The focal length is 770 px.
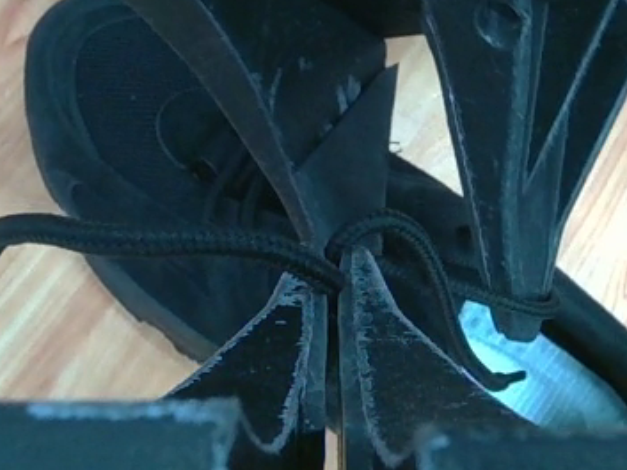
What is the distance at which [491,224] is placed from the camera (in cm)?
15.7

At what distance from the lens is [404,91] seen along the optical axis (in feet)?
1.118

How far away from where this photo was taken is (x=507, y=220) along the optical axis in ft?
0.512

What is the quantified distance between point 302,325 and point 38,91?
7.67 inches

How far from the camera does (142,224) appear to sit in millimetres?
259

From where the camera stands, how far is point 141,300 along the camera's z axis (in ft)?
0.931

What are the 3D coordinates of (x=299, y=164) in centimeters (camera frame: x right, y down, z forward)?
(-0.3, -1.7, 18.3)

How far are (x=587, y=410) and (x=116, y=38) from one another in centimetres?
21.2

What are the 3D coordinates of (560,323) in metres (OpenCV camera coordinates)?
(0.083, 0.029, 0.257)

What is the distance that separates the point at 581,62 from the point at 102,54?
16.4 cm

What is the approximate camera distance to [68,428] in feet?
0.116

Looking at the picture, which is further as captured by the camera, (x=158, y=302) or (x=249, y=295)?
(x=158, y=302)

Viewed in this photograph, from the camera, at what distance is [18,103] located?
31.4 cm

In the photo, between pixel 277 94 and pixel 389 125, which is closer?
pixel 277 94

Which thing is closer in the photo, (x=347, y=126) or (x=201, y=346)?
(x=347, y=126)

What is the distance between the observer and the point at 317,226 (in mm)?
188

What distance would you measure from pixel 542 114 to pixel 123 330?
0.665 feet
